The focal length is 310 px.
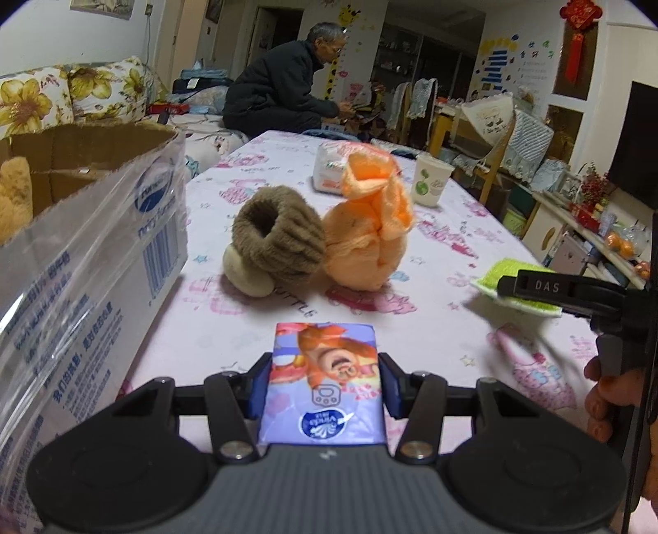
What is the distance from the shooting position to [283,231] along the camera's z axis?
6.81 inches

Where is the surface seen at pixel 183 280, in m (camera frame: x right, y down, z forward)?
(-0.103, -0.005, 0.204)

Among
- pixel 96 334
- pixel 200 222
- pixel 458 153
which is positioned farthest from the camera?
pixel 458 153

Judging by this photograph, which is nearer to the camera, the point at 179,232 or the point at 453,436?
the point at 453,436

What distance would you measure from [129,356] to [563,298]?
226mm

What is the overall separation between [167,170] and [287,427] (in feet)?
0.434

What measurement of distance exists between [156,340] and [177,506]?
0.138 metres

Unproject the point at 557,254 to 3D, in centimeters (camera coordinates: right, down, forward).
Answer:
(108.0, -15.7, 113.7)

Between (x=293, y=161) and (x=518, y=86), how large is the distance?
2.315m

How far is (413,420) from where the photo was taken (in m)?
0.072

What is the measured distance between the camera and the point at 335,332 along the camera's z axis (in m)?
0.130

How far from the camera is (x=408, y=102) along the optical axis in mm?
1899

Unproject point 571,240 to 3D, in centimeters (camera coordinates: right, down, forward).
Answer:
(110.3, -21.7, 105.5)

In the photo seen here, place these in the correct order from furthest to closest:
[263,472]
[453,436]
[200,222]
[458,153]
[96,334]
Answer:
[458,153] → [200,222] → [453,436] → [96,334] → [263,472]

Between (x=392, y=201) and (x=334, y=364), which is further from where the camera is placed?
(x=392, y=201)

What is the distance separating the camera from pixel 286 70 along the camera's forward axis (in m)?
1.034

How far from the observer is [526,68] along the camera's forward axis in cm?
149.5

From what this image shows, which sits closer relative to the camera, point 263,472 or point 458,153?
point 263,472

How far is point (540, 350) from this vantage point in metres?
0.219

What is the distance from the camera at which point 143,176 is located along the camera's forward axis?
110 mm

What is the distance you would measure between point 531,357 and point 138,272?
0.912ft

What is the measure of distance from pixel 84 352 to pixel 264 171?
41.7 cm

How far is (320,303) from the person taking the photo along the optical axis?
21.5 cm
